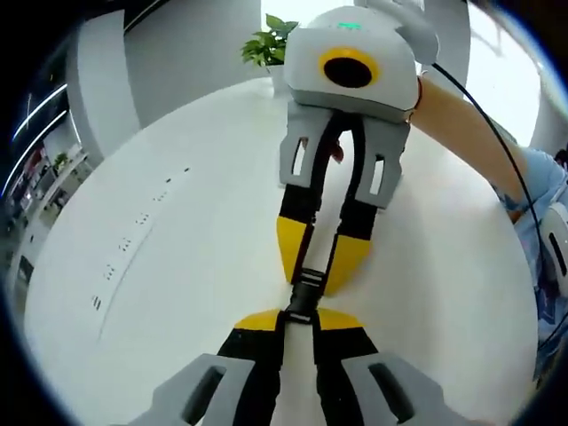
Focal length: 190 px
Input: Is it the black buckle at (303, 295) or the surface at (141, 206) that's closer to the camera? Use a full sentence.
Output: Of the surface at (141, 206) and the black buckle at (303, 295), the one nearer the lens is the black buckle at (303, 295).
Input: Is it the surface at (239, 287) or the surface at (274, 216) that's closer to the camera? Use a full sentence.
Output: Of the surface at (274, 216) and the surface at (239, 287), the one nearer the lens is the surface at (239, 287).
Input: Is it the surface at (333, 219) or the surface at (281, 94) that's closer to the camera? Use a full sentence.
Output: Of the surface at (281, 94) and the surface at (333, 219), the one nearer the lens is the surface at (333, 219).
